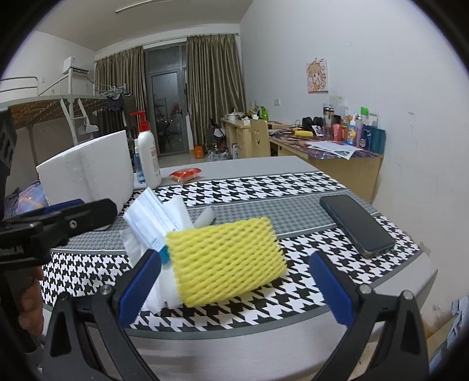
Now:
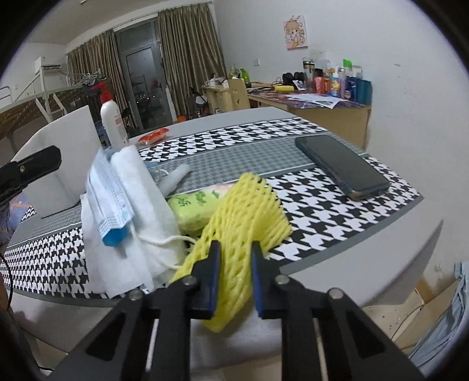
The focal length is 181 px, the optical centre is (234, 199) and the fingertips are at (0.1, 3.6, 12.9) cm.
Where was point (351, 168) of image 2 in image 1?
[364, 228]
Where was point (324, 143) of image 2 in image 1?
[344, 203]
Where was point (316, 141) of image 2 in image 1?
[338, 201]
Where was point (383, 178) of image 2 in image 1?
[390, 238]
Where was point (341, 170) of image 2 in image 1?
[356, 230]
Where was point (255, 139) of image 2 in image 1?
[284, 194]
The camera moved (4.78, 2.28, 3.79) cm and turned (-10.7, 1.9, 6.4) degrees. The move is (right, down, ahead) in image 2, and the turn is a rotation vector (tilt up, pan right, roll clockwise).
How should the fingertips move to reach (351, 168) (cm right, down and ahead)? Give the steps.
In image 1: (364, 228)
Lens distortion: too large to triangulate
Estimated depth ~ 19.9 cm
Right of the camera ~ 15.3 cm
Down from the camera ~ -4.2 cm
Offset = (right, down, depth) - fingertips = (15.3, -4.2, 19.9) - (0.1, 3.6, 12.9) = (15.2, -7.8, 7.0) cm
Would the fingertips close on that exact spot? no
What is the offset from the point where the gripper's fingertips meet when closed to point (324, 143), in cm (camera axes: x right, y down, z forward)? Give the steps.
In image 1: (344, 203)
Lens distortion: too large to triangulate
Estimated depth ~ 26.0 cm
Right of the camera ~ 14.9 cm
Down from the camera ~ -9.3 cm
Offset = (right, down, depth) - fingertips = (14.9, -9.3, 26.0) - (0.1, 3.6, 12.9) = (14.8, -12.9, 13.1) cm
Would the fingertips close on that exact spot? no
